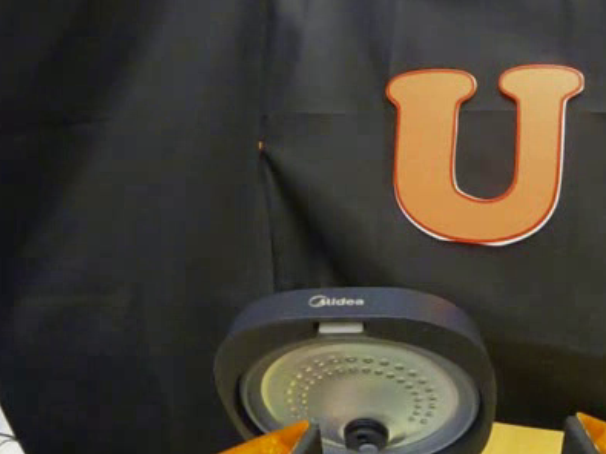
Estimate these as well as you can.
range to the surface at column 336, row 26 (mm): 835
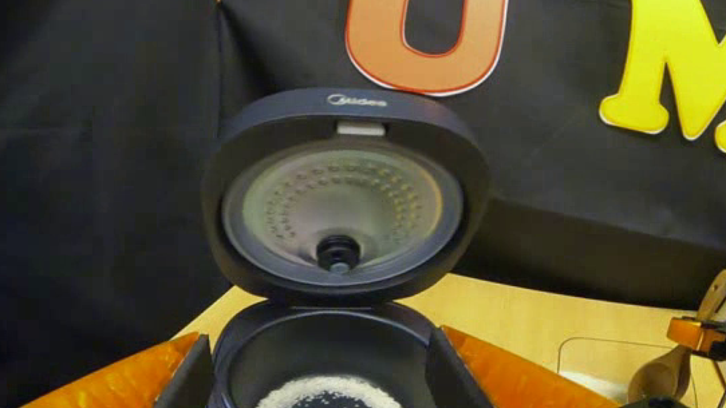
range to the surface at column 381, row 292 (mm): 408
